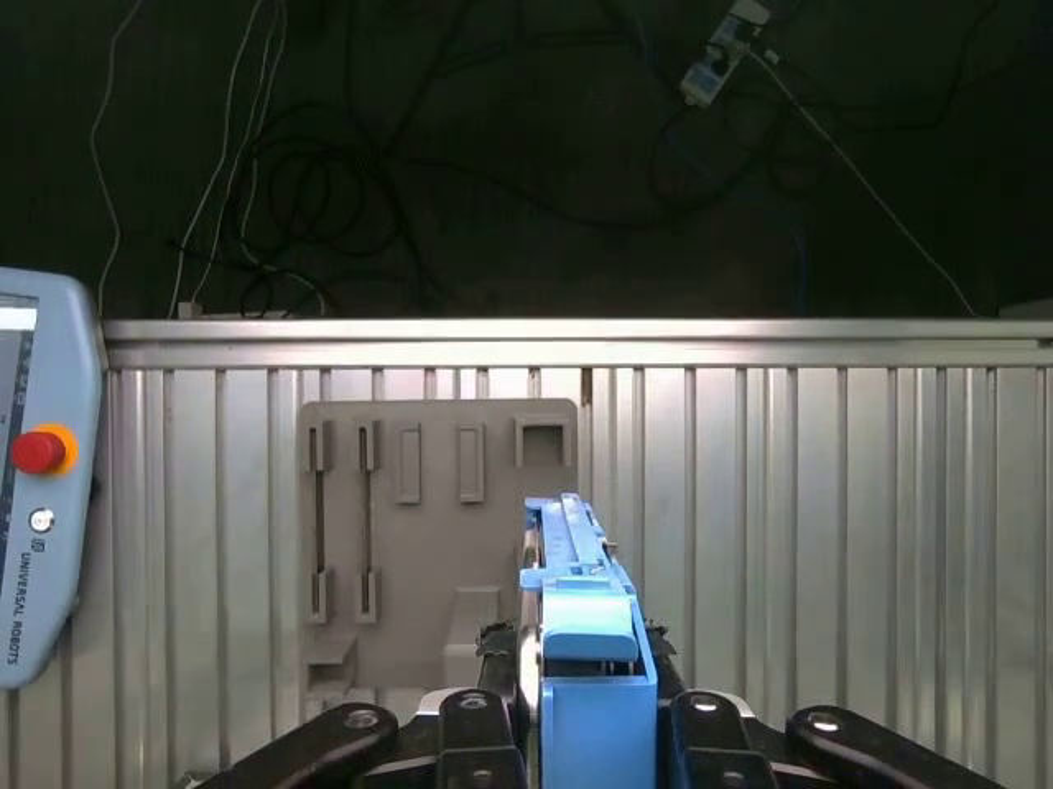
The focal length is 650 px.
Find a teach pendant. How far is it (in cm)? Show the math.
Position in the image: (33, 493)
Edges: (52, 273), (52, 648)
Size in pixels = 648 − 273 = 375 px
Actual size ≈ 26.5 cm
Depth = focal length × actual size ÷ size in pixels = 650 × 26.5 ÷ 375 = 45.9 cm
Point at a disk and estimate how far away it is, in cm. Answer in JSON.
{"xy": [576, 632], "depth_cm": 11.9}
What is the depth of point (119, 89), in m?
1.32
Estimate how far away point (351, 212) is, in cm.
132.4
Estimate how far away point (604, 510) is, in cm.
49.7
